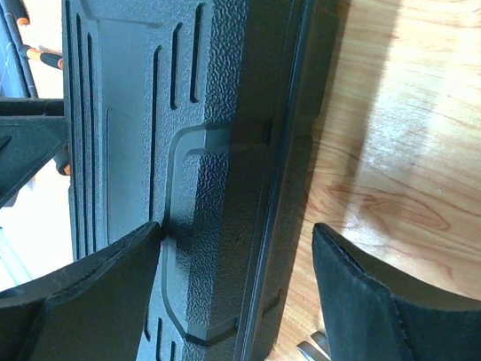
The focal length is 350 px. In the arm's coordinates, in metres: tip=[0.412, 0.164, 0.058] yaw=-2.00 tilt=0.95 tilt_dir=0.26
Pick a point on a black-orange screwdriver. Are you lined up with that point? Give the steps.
Black-orange screwdriver: at (16, 6)
Going straight down, the gripper lands at: (236, 231)
Offset right in the picture ≈ -0.395 m
Offset up in the picture ≈ 0.178 m
Picture right, in the arm's axes = (cos(yaw), sin(yaw)) = (cos(-2.00), sin(-2.00)) = (-0.416, -0.909)
Picture up, in the arm's axes = (-sin(yaw), cos(yaw)) = (0.909, -0.416)
Move = offset right × picture right + offset up × picture up = -0.395 × (-0.416, -0.909) + 0.178 × (0.909, -0.416) = (0.326, 0.285) m
New position = tip + move = (0.412, 0.164) + (0.326, 0.285) = (0.738, 0.449) m
Length of the move = √(0.326² + 0.285²) = 0.433 m
Lined up (within 0.02 m)? 0.433 ≥ 0.02, so no
